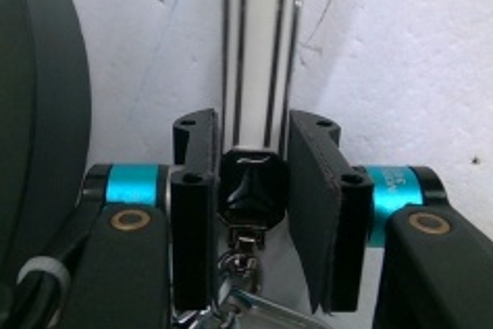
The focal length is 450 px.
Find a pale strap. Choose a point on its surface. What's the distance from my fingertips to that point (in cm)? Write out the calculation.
Where the fingertips would meet: at (246, 157), depth ~ 11.4 cm
Pale strap: at (267, 3), depth ~ 8.9 cm
Ahead = object depth - fingertip depth = 8.9 - 11.4 = -2.5 cm
Right of the fingertips ~ 0.2 cm
Down from the fingertips ~ -3.2 cm
Total distance = sqrt(ahead**2 + right**2 + down**2) = sqrt((-2.5)**2 + 0.2**2 + (-3.2)**2) = 4.1 cm
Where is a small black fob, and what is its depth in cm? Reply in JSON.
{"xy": [250, 184], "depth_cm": 8.8}
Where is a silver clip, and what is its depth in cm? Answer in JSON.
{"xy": [256, 323], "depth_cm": 10.9}
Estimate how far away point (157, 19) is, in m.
0.11
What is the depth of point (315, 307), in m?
0.08
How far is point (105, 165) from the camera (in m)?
0.08
